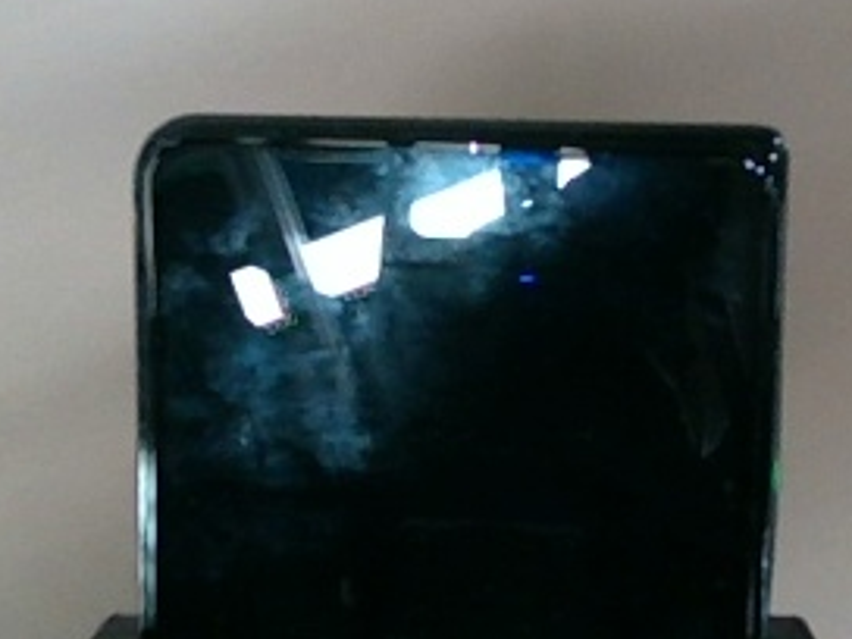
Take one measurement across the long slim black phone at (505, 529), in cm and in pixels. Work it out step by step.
Physical size ~ 6.9 cm
Edge pixels: (145, 529), (768, 529)
Size in pixels = 768 - 145 = 623 px
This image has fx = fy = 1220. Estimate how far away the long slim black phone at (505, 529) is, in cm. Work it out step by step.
Distance from the camera = focal length * physical size / size in pixels = 1220 * 6.9 / 623 = 13.5 cm
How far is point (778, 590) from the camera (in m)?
0.39
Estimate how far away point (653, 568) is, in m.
0.13
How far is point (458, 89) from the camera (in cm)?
32.6
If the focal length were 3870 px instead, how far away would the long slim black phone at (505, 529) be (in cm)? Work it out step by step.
Distance from the camera = focal length * physical size / size in pixels = 3870 * 6.9 / 623 = 42.9 cm
